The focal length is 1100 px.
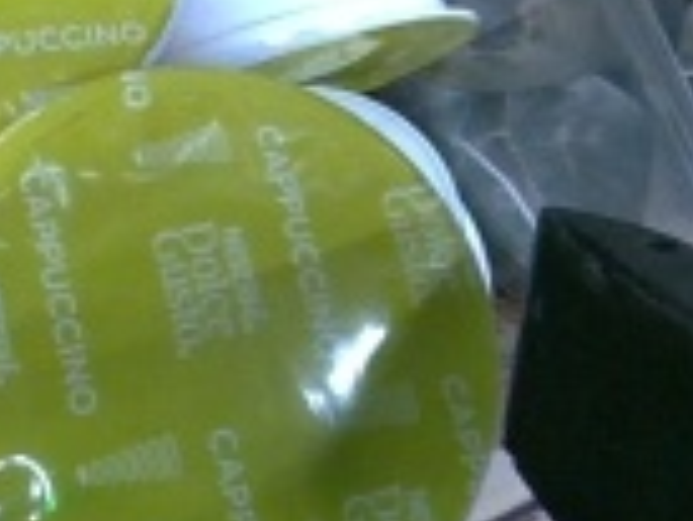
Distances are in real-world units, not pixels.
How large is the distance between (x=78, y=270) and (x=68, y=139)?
1.2 centimetres

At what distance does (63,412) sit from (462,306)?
37 mm

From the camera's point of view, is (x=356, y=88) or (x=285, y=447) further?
(x=356, y=88)

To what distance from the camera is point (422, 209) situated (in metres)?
0.104

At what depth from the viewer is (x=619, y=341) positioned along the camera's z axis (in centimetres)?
9.4

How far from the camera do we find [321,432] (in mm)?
96

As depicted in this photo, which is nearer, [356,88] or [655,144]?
[356,88]

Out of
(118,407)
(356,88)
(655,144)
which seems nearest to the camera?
(118,407)

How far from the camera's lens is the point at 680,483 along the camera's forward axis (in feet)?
0.286

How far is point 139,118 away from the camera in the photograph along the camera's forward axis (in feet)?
0.315

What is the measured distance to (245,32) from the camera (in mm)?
119

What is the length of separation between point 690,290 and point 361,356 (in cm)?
2.6

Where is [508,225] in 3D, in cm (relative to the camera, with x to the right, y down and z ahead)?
(2.1, -0.5, 15.8)

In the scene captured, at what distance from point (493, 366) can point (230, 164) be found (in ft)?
0.097

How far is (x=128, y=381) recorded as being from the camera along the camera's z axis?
9.0cm

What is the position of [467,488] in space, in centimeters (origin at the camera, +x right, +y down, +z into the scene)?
(1.0, 2.0, 10.0)

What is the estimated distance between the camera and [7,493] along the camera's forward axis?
3.33 inches

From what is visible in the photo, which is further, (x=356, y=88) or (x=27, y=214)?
(x=356, y=88)

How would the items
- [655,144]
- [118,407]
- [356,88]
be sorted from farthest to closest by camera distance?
[655,144] → [356,88] → [118,407]

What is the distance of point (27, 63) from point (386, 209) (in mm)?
35

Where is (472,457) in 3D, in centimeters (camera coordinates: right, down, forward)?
(1.0, 1.7, 10.1)

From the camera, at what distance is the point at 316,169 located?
0.332 feet

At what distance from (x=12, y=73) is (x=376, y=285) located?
38 millimetres
